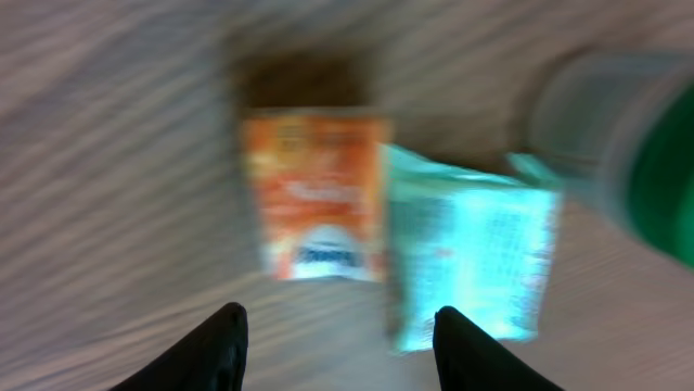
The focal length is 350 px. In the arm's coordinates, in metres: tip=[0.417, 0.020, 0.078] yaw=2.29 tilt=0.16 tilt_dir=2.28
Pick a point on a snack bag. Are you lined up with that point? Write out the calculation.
Snack bag: at (315, 147)
Where the gripper would land: (323, 226)
Error right in the image ≈ -0.002 m
Error up in the image ≈ 0.032 m
Image right, in the arm's axes = (cos(yaw), sin(yaw)) = (cos(2.29), sin(2.29)) = (-0.659, 0.752)
Image up, in the arm's axes = (-sin(yaw), cos(yaw)) = (-0.752, -0.659)
Move = error right · image right + error up · image up = -0.002 · (-0.659, 0.752) + 0.032 · (-0.752, -0.659) = (-0.023, -0.023) m
Goal = tip + move = (0.417, 0.020) + (-0.023, -0.023) = (0.394, -0.003) m
Length of the move = √((-0.023)² + (-0.023)²) = 0.033 m
Lined up (within 0.02 m)? 0.033 ≥ 0.02, so no
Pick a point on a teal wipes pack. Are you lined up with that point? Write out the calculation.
Teal wipes pack: at (471, 217)
Where the gripper would land: (323, 226)
Error right in the image ≈ 0.065 m
Error up in the image ≈ -0.002 m
Image right, in the arm's axes = (cos(yaw), sin(yaw)) = (cos(2.29), sin(2.29)) = (-0.659, 0.752)
Image up, in the arm's axes = (-sin(yaw), cos(yaw)) = (-0.752, -0.659)
Move = error right · image right + error up · image up = 0.065 · (-0.659, 0.752) + (-0.002) · (-0.752, -0.659) = (-0.041, 0.050) m
Goal = tip + move = (0.417, 0.020) + (-0.041, 0.050) = (0.376, 0.070) m
Length of the move = √((-0.041)² + 0.050²) = 0.065 m
Lined up (within 0.02 m)? 0.065 ≥ 0.02, so no
